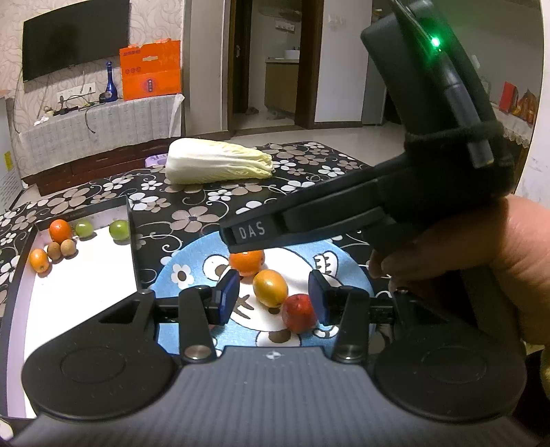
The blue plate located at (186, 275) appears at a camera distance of 25.7 cm.
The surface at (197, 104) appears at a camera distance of 201.7 cm.
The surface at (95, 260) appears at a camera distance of 27.8 cm.
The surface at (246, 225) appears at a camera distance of 12.1 cm.
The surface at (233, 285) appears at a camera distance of 12.5 cm.
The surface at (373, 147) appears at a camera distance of 244.6 cm.
